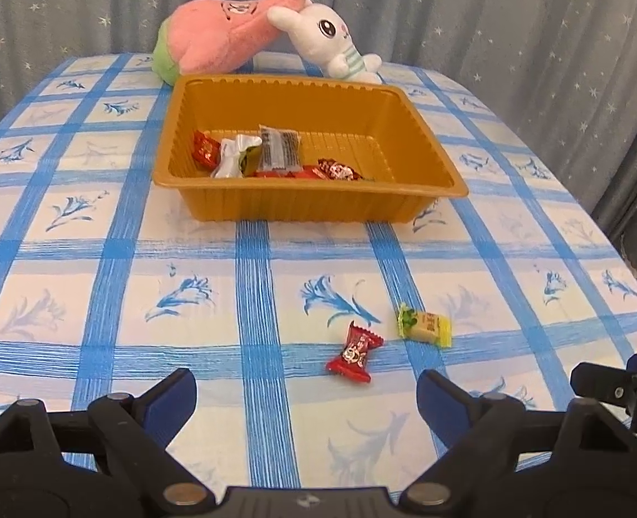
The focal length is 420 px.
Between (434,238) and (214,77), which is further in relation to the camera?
(214,77)

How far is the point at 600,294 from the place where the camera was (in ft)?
1.249

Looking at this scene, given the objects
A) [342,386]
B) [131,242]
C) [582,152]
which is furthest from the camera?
[582,152]

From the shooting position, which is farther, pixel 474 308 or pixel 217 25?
pixel 217 25

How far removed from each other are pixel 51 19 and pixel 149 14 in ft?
0.702

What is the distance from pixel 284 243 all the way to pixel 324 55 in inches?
12.60

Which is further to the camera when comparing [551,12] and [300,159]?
[551,12]

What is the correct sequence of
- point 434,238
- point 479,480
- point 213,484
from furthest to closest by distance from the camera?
point 434,238
point 213,484
point 479,480

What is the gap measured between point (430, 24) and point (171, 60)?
0.580m

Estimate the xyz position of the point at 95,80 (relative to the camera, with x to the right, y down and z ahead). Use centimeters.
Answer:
(-35.3, -28.9, 55.3)

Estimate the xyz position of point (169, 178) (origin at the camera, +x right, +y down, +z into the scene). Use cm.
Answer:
(-11.2, -6.2, 29.8)

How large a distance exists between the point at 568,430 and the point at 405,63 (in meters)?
0.920

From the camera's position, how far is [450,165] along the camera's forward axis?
1.243ft

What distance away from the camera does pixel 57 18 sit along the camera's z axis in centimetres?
60.2

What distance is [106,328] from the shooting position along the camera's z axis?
26.6 centimetres

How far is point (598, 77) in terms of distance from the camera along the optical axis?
89.2 cm

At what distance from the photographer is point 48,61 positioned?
660mm

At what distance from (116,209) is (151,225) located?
0.043m

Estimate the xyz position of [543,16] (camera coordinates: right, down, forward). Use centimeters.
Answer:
(52.4, -56.7, 74.0)

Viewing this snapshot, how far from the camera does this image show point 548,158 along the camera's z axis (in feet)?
3.656

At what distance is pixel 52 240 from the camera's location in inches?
12.35

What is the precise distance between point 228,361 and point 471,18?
89.7 cm

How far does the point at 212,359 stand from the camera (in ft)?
0.875
